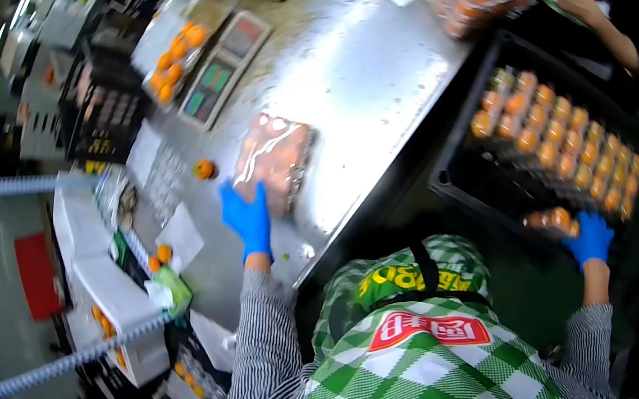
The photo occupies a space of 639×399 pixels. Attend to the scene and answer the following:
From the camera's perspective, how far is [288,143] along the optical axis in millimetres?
570

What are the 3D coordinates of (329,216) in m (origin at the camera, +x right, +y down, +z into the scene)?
(0.021, 0.037, 0.595)

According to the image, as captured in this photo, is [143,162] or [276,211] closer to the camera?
[276,211]

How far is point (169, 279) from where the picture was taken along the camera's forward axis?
0.763 meters

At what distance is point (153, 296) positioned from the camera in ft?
2.385

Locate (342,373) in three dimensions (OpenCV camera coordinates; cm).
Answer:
(1.6, 15.5, 21.1)

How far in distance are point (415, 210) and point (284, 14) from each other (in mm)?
1400

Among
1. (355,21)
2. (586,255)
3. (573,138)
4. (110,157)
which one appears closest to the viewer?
(586,255)

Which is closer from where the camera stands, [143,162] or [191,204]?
[191,204]

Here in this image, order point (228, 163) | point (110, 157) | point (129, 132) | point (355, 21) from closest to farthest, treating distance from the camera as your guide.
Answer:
point (355, 21)
point (228, 163)
point (129, 132)
point (110, 157)

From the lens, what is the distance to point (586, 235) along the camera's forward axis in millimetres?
325

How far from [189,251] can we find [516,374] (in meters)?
0.833

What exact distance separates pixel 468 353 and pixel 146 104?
1.102 m

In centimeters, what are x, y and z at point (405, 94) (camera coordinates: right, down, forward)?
(17.3, -21.6, 51.9)

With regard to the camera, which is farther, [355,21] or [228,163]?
[228,163]

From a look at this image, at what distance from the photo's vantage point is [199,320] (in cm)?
78.4

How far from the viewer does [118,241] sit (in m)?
0.903

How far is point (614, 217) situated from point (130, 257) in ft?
4.839

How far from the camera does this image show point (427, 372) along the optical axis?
0.475ft

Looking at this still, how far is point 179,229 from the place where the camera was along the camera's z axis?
2.555 ft

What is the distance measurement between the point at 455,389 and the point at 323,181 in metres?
0.504

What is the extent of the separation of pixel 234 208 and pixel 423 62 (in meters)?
0.492

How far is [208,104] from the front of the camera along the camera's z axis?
679mm
